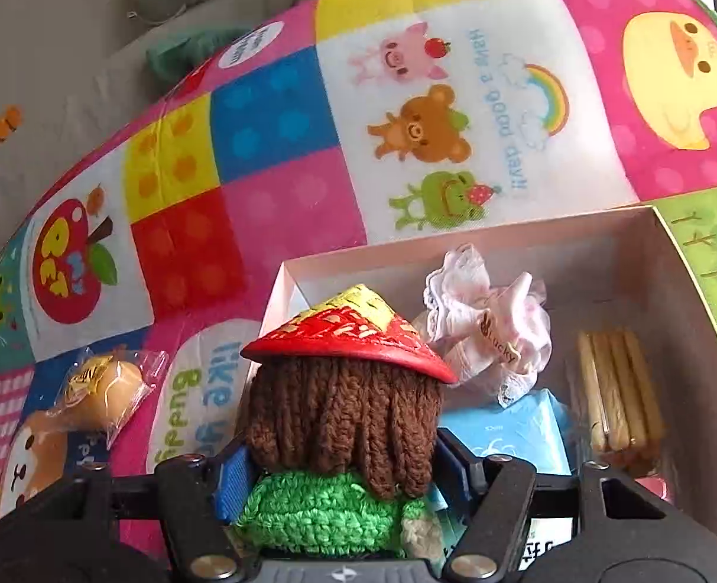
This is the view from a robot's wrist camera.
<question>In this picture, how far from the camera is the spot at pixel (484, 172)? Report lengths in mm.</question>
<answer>About 299 millimetres from the camera.</answer>
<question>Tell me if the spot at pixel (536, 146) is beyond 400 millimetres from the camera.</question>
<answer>No</answer>
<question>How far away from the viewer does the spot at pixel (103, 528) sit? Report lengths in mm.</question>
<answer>58 millimetres from the camera.</answer>
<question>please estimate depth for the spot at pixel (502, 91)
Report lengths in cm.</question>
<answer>28.4 centimetres or so.</answer>
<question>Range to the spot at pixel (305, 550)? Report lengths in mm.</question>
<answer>Somewhere near 98 millimetres.</answer>
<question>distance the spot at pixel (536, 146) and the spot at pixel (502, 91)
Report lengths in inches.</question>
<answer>Approximately 1.8 inches.</answer>
